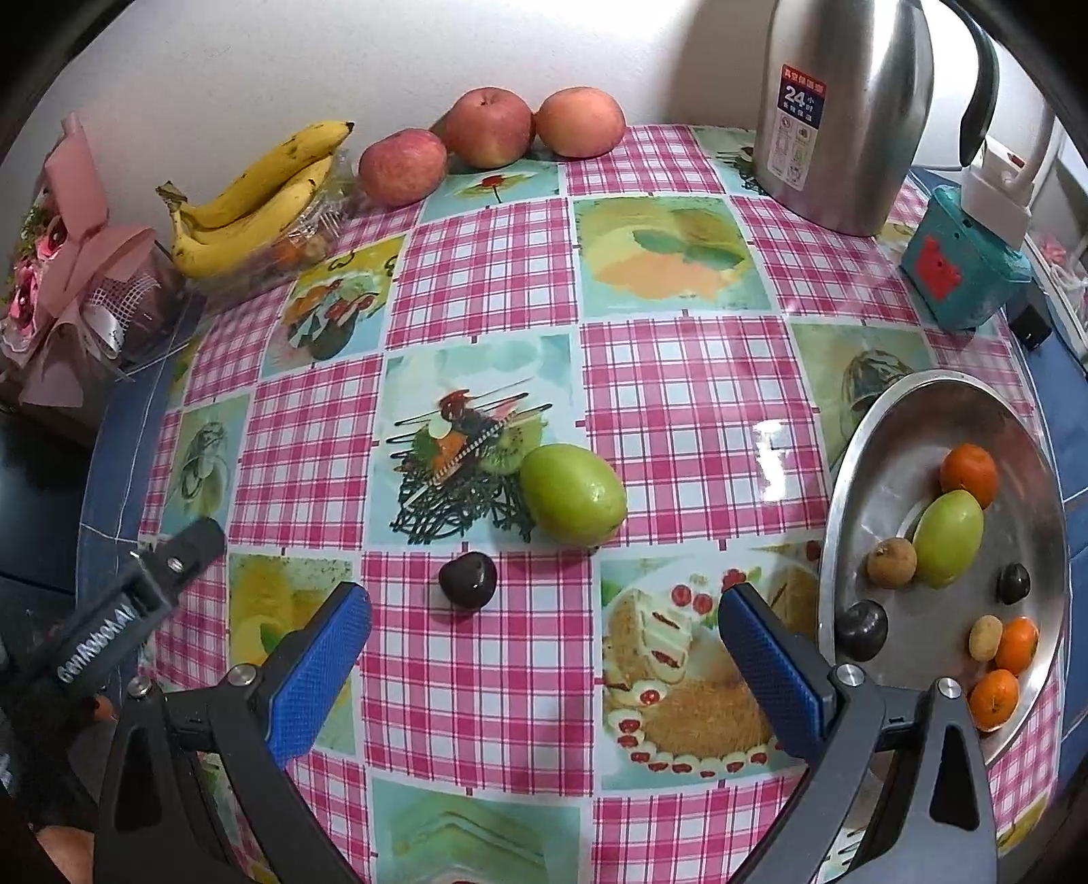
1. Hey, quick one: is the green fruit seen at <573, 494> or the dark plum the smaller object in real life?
the dark plum
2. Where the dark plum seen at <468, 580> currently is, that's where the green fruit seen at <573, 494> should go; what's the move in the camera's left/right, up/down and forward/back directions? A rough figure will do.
left 2 inches; down 2 inches; forward 1 inch
